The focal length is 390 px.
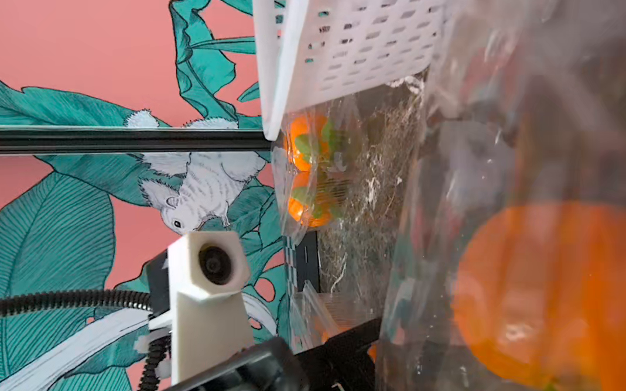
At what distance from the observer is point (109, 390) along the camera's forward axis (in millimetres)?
670

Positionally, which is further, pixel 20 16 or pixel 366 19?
pixel 20 16

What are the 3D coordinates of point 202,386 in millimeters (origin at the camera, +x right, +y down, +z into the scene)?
(-32, 53, 117)

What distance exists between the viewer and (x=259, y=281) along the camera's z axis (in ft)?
2.520

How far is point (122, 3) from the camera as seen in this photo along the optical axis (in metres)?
0.532

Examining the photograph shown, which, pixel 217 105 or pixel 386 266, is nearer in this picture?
pixel 386 266

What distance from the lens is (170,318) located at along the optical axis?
0.191m

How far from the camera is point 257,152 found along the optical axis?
33.59 inches

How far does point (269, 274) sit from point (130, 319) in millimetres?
250

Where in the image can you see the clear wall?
[433,355]

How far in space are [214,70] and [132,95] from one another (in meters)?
0.152

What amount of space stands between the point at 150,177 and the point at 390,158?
600 millimetres

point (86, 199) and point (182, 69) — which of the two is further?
point (86, 199)

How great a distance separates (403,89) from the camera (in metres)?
0.300

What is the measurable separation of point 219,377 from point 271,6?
0.236m

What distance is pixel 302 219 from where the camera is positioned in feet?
1.363

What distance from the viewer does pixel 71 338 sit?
687 millimetres

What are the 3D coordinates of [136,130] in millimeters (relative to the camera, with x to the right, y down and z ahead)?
(-329, -111, 797)
